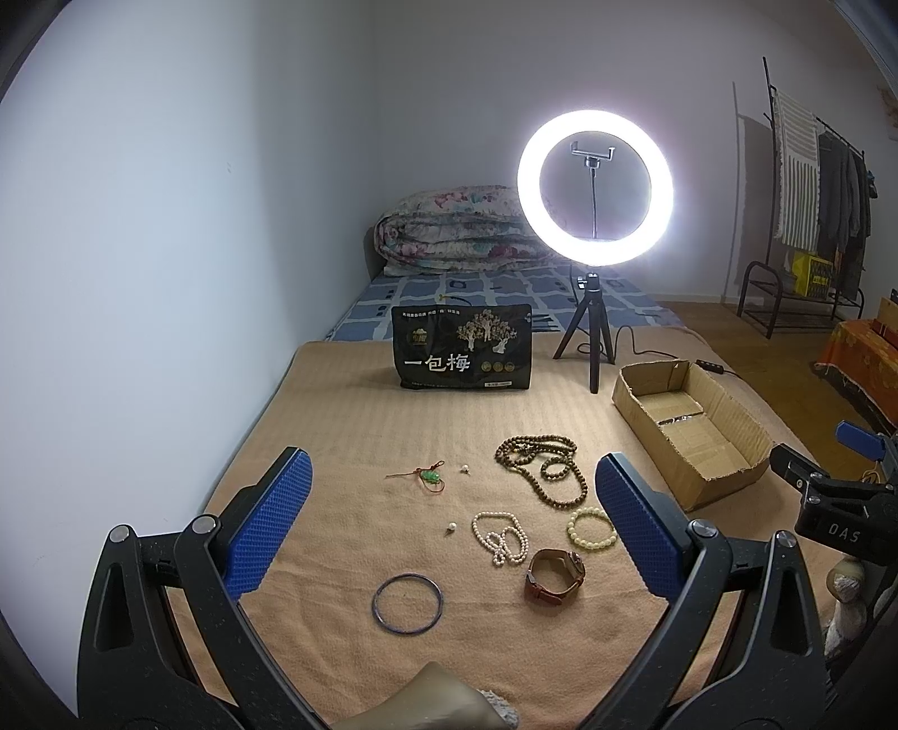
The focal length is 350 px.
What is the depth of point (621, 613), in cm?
23.5
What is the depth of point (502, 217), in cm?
120.6
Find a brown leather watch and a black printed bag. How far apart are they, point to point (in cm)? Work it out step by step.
Brown leather watch: pixel (554, 576), depth ≈ 28.9 cm
Black printed bag: pixel (463, 348), depth ≈ 58.3 cm
Gap across the image ≈ 25.1 cm
Depth gap = 58.3 - 28.9 = 29.4 cm
Straight-line distance = √(gap across the image² + depth gap²) = √(25.1² + 29.4²) = 38.7 cm
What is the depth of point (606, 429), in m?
0.481
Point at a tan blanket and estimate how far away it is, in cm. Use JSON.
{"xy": [348, 427], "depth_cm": 52.3}
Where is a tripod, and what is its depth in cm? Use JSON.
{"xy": [594, 186], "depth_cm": 47.6}
